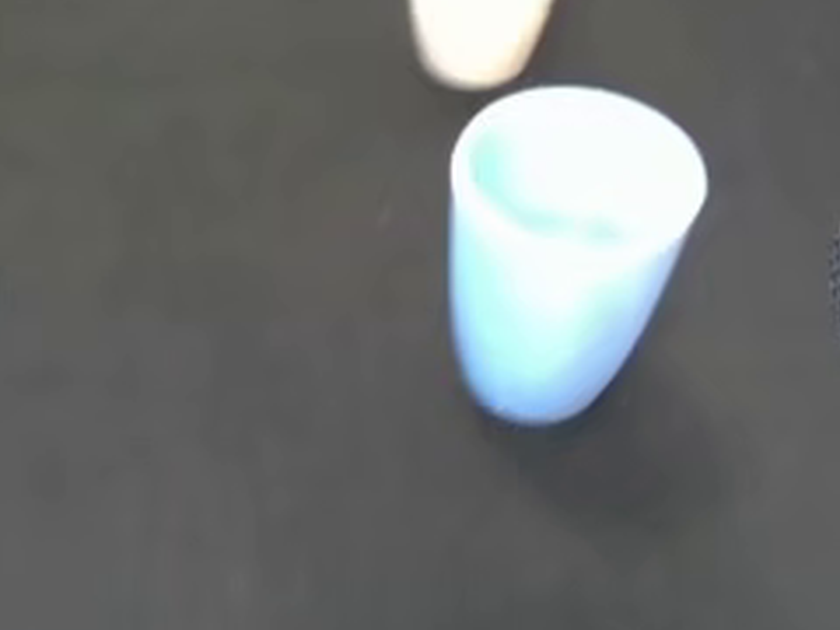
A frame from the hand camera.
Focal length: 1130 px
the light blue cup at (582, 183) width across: 2.8 inches
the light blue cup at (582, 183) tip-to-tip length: 4.5 inches
